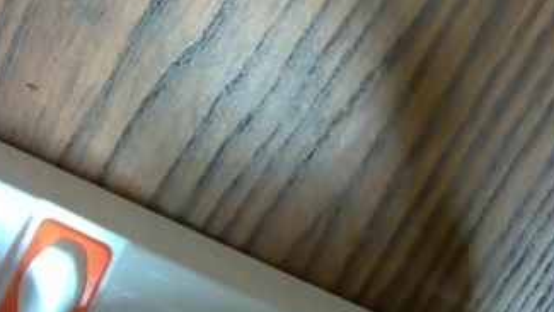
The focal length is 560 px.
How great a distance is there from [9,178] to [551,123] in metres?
0.107

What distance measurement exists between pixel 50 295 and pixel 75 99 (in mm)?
43

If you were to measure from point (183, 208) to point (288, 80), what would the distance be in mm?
37

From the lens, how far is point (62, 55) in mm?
122

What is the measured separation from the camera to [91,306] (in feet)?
0.341

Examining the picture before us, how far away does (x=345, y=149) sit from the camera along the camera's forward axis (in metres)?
0.114

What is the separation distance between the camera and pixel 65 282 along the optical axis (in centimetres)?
10.5

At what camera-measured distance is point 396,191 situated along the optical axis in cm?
11.4

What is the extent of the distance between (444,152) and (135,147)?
0.066 m

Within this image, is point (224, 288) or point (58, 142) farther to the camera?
point (58, 142)

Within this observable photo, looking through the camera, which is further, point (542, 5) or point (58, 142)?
point (58, 142)

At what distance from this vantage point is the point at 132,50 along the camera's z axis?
119mm

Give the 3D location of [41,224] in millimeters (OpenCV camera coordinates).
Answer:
(-45, 13, 107)

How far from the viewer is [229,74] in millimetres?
116

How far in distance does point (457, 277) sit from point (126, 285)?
67 millimetres

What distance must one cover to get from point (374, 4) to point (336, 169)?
0.111 ft

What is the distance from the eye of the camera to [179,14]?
11.6cm

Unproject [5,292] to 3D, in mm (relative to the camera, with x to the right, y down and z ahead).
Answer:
(-51, 26, 105)

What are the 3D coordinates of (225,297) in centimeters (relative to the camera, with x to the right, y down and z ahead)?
(-0.9, 2.6, 10.3)

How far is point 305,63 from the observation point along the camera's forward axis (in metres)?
0.113
